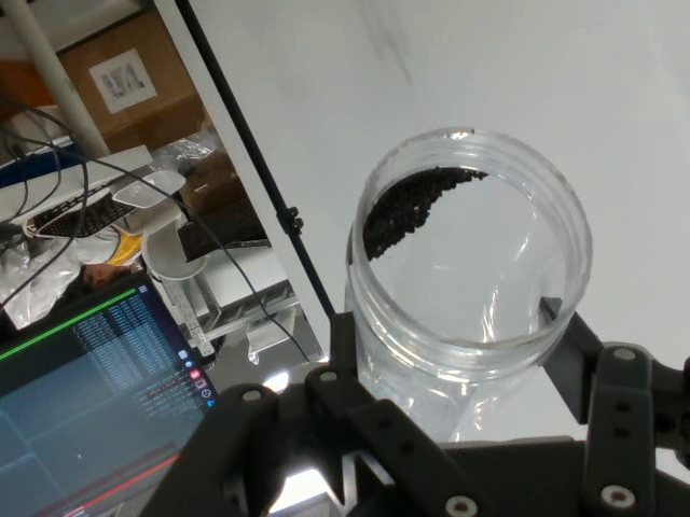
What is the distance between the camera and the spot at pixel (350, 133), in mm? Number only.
1119
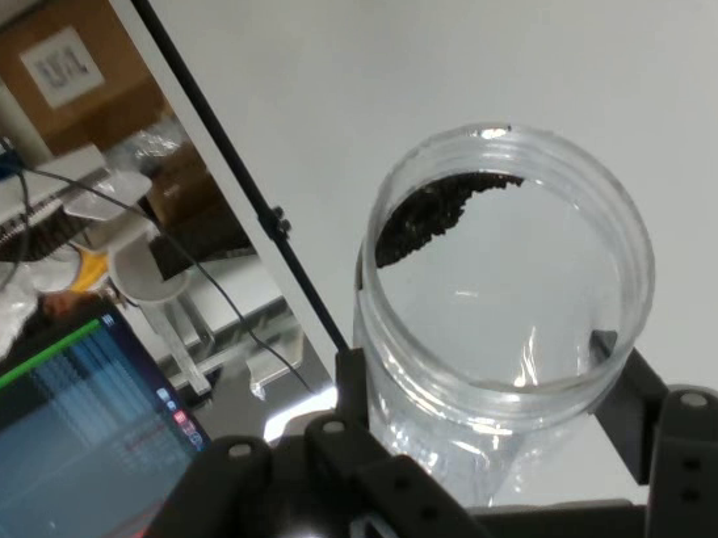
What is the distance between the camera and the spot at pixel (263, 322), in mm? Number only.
4251
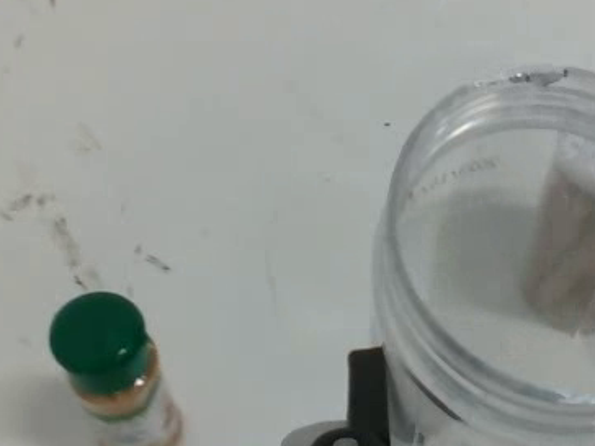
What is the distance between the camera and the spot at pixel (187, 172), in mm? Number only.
564
